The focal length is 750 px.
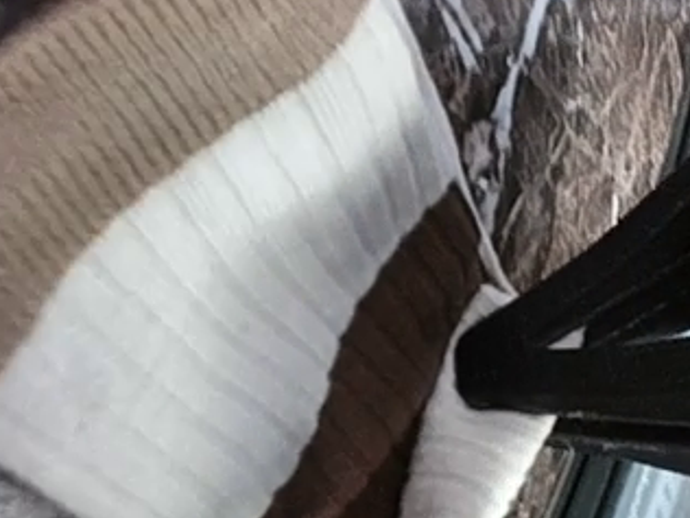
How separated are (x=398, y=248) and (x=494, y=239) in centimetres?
4.3

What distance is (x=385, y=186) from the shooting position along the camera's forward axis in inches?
4.92

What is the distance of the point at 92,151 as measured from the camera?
0.085m

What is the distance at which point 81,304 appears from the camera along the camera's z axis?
0.086 m

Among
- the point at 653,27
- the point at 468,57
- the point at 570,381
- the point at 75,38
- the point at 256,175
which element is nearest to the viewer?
the point at 75,38

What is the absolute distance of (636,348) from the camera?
0.392 feet

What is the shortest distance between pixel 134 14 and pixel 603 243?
3.71 inches

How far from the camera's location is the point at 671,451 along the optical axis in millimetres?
125

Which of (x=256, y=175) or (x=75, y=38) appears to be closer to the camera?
(x=75, y=38)

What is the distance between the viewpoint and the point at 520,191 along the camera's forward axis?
0.174 meters

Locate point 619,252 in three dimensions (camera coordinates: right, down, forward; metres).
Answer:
(0.051, -0.001, 0.134)

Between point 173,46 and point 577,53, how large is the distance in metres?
0.138

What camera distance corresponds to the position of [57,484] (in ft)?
0.282

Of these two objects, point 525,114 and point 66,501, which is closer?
point 66,501

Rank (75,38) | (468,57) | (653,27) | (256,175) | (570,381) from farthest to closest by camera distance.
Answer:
(653,27)
(468,57)
(570,381)
(256,175)
(75,38)

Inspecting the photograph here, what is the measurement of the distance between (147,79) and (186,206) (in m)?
0.018

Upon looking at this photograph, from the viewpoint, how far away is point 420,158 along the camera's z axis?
132mm

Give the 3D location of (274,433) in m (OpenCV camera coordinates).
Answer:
(-0.011, 0.026, 0.111)

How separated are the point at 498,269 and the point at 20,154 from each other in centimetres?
11.3

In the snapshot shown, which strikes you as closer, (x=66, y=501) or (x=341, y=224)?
(x=66, y=501)

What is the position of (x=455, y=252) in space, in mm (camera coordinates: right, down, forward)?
(21, -1, 144)

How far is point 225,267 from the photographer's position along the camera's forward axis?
10.2 centimetres

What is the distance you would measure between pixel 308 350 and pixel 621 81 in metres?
0.157
